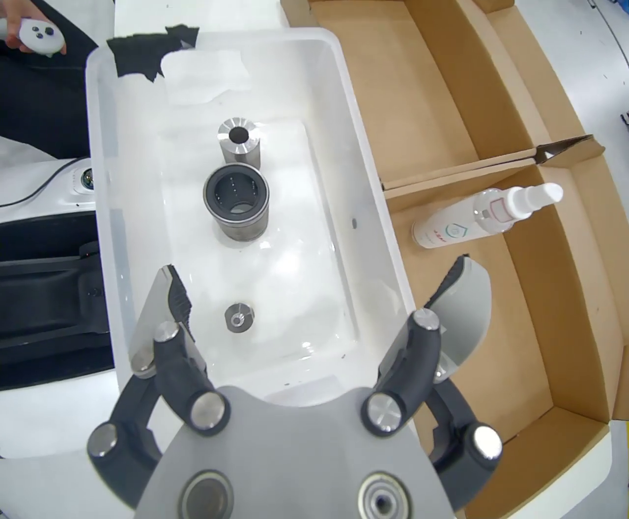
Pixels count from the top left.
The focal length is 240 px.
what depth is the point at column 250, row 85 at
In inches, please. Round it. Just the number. 9
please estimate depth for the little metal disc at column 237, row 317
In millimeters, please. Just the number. 193
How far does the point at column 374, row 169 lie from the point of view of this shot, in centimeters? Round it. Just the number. 18
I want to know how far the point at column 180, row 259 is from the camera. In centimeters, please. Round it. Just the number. 24
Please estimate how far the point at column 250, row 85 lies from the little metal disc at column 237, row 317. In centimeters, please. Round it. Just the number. 22
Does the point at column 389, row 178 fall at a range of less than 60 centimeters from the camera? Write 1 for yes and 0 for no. 1
